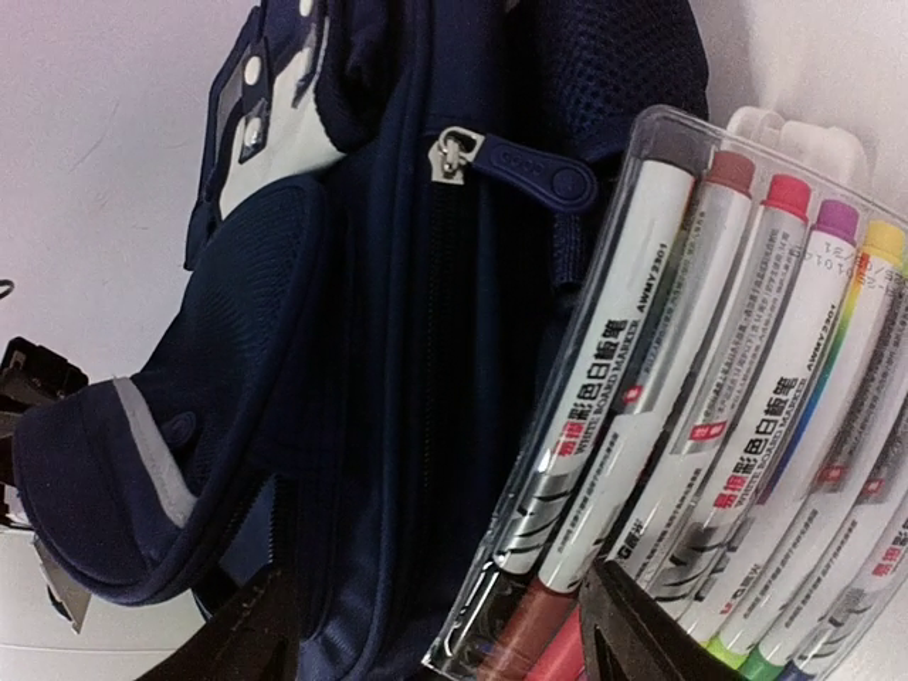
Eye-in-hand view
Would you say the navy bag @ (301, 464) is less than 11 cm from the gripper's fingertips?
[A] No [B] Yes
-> B
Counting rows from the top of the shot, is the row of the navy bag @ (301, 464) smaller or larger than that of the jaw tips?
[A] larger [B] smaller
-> B
